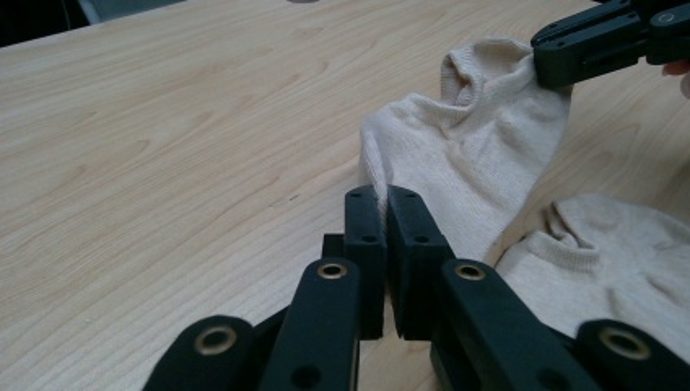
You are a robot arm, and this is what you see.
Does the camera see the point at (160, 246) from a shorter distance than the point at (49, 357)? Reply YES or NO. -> NO
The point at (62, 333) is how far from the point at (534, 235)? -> 236 mm
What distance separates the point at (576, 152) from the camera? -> 244 mm
